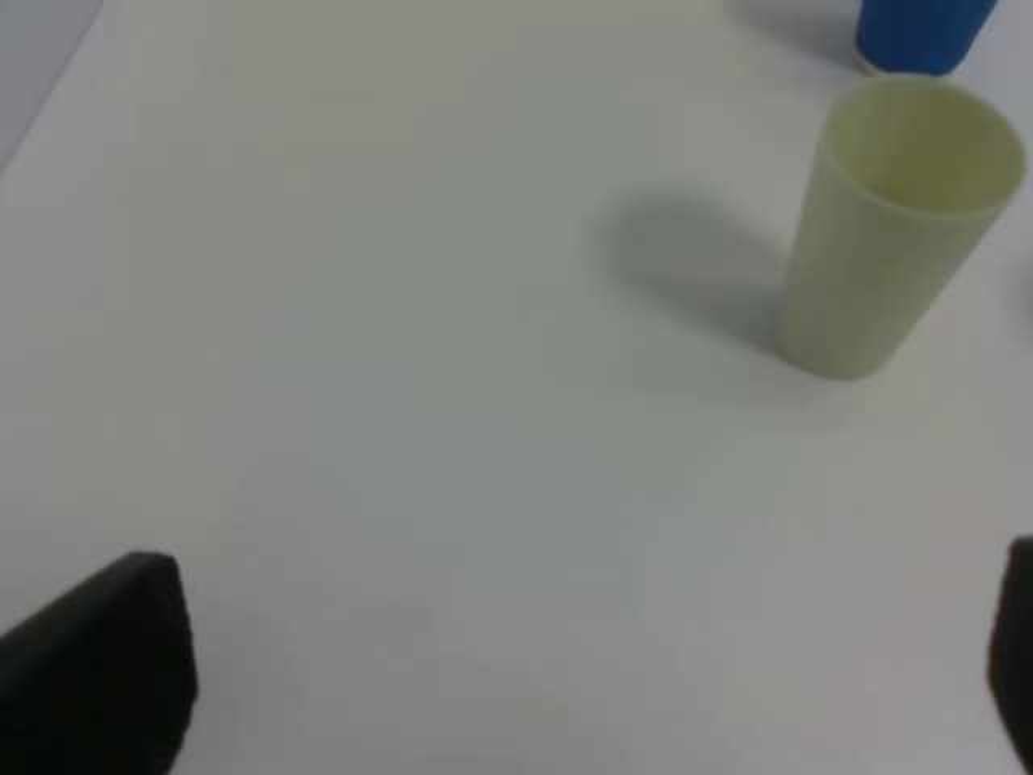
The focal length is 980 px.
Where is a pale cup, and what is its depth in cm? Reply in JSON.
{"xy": [896, 226], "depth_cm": 32.6}
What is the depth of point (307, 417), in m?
0.391
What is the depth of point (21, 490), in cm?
36.3
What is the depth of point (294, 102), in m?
0.513
